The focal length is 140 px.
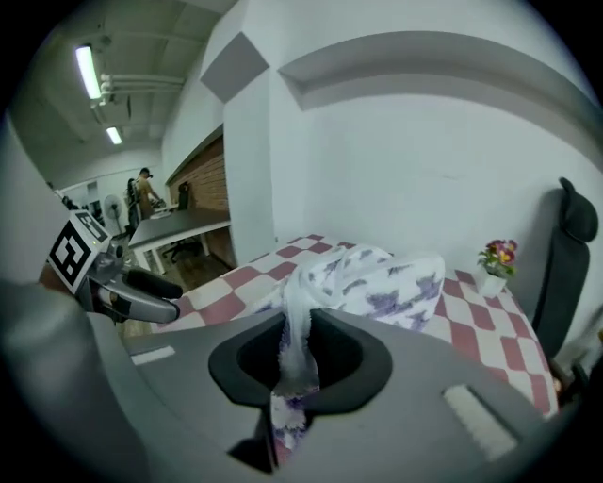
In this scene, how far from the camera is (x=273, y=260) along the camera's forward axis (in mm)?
427

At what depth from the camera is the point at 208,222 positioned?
3.196ft

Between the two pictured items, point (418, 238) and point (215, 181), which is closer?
point (418, 238)

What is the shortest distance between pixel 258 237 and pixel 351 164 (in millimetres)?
514

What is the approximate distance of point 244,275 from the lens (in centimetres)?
35.0

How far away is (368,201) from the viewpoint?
47.1cm

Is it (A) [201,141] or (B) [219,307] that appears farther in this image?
(A) [201,141]

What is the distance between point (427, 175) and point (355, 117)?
0.31m

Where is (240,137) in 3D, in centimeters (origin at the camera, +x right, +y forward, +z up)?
(-29.1, 54.9, 47.0)

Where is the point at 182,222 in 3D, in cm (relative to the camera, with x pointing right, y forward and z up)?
(-103.0, 99.3, 13.7)

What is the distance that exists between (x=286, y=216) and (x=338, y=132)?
15.65 inches

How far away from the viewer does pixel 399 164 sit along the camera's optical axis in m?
0.37

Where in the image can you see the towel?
(363, 284)

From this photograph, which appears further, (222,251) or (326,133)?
(222,251)

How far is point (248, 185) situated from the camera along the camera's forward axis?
60.7 cm

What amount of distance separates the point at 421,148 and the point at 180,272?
2.73 metres

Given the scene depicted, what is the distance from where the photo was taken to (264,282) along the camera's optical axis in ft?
1.08

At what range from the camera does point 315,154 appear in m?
0.53
